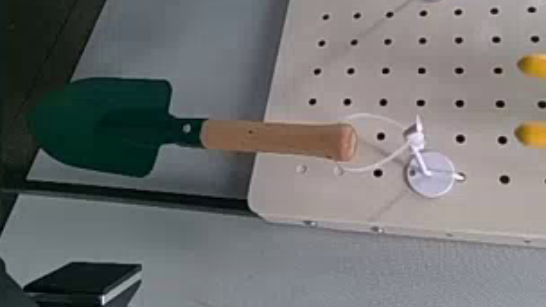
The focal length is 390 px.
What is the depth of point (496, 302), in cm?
25.9
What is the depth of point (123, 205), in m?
0.345
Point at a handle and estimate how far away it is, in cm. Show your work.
Location: (325, 142)
Edges: (278, 153), (279, 124)
Size in the image = √((279 - 278)² + (153 - 124)²) = 29 px
Actual size ≈ 1.6 cm
Depth = focal length · actual size / size in the image = 390 · 1.6 / 29 = 21.5 cm
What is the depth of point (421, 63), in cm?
31.7
